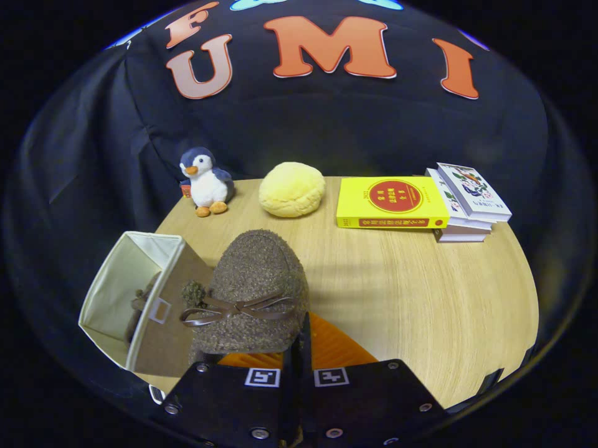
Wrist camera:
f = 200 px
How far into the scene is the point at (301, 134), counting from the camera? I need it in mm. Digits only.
621
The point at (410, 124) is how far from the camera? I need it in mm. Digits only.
482
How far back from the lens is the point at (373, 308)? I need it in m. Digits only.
0.313
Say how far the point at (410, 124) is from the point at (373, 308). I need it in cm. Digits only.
58.3
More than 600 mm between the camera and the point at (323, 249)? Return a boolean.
False
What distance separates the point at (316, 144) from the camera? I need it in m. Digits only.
0.634
